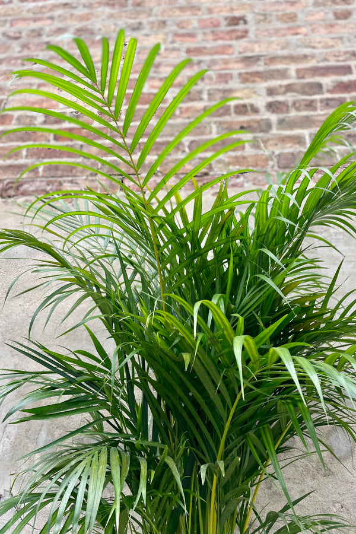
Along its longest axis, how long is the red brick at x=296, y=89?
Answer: 0.21 m
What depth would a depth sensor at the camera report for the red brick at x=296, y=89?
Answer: 3.12 m
